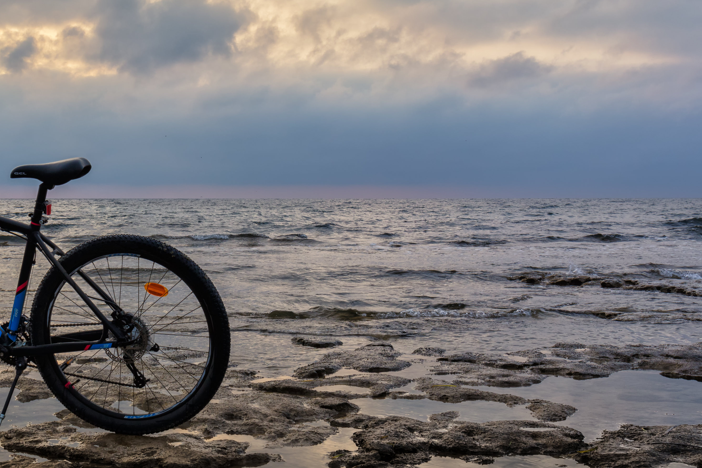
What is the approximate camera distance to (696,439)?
13.0 feet

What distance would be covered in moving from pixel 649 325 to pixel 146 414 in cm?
580

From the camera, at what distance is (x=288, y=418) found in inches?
160

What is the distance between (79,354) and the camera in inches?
152

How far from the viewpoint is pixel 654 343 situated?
6872 millimetres

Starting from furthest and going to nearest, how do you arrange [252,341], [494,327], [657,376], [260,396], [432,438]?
[494,327] → [252,341] → [657,376] → [260,396] → [432,438]

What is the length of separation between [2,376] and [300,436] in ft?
7.62

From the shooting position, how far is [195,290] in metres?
3.84

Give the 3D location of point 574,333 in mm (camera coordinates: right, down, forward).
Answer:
(2030, 947, 7360)

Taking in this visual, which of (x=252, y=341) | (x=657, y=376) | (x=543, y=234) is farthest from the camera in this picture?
(x=543, y=234)

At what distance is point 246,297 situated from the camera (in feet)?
31.4

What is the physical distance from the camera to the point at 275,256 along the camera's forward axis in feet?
54.7

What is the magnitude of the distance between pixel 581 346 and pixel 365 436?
3415 millimetres

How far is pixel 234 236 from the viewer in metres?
24.3

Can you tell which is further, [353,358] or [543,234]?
[543,234]

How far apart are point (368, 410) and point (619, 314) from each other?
532 cm

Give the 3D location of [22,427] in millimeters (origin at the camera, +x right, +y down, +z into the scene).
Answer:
(-1722, 1020, 3656)

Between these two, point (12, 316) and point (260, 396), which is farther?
point (260, 396)

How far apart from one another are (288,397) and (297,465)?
4.14ft

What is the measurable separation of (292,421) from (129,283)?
1155 millimetres

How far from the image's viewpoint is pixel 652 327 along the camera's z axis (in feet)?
26.0

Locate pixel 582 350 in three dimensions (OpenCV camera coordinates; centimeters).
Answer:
(183, 96, 641)

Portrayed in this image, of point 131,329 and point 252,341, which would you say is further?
point 252,341
